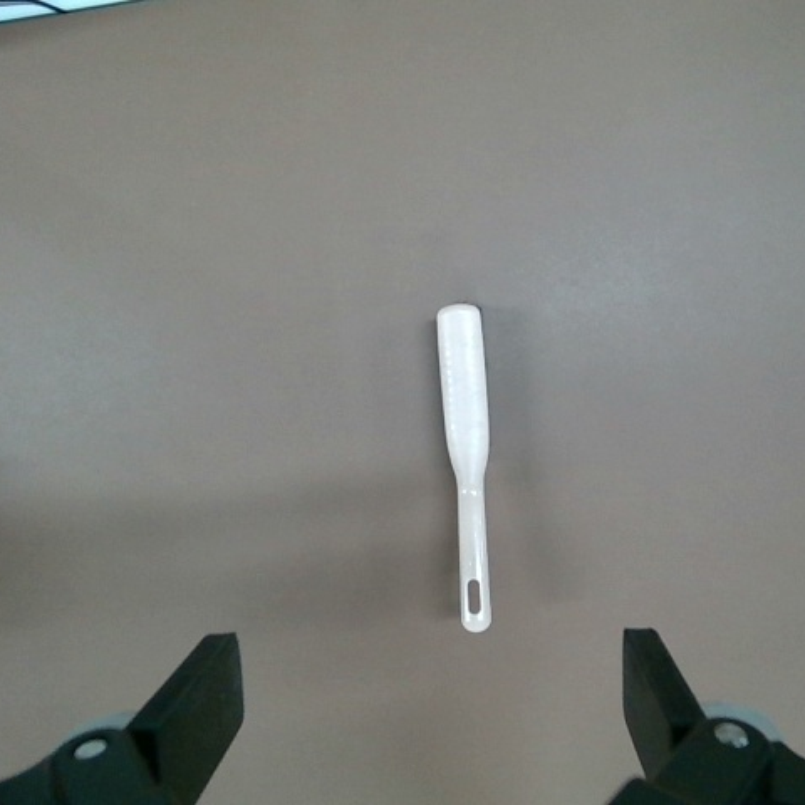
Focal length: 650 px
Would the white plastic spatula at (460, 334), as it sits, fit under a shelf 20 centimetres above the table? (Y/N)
Y
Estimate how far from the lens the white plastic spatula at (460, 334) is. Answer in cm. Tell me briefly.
Somewhere near 55.8 centimetres.
